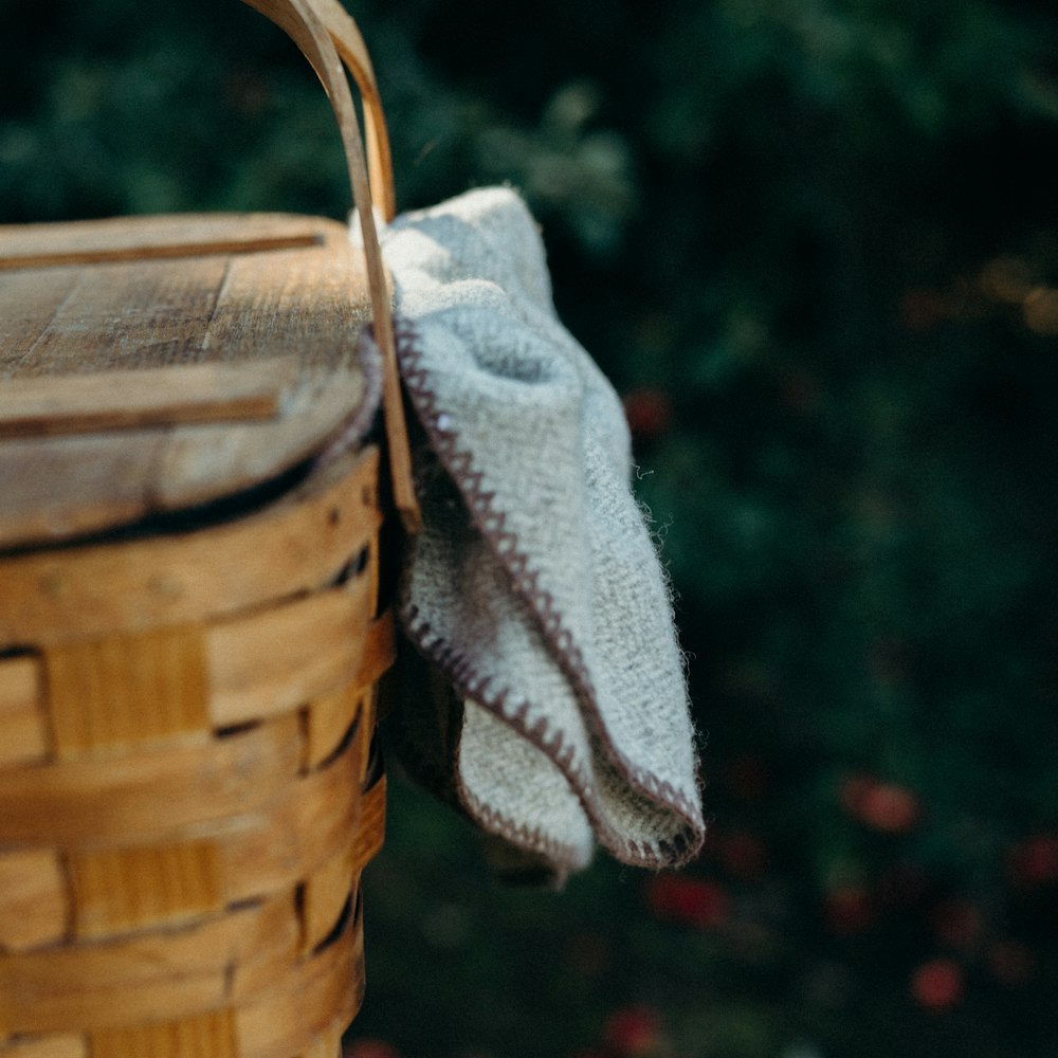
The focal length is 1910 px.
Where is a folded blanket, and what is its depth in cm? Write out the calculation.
Position in the image: (531, 564)
Opposite edges: (457, 199), (584, 865)
Span in the image = √((584 - 457)² + (865 - 199)²) = 678 px
Real span ≈ 25.0 cm
Distance from the camera = focal length · real span / span in the image = 1910 · 25.0 / 678 = 70.4 cm
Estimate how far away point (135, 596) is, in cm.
58.2
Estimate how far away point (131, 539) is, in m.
0.59
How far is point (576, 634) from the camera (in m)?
0.67
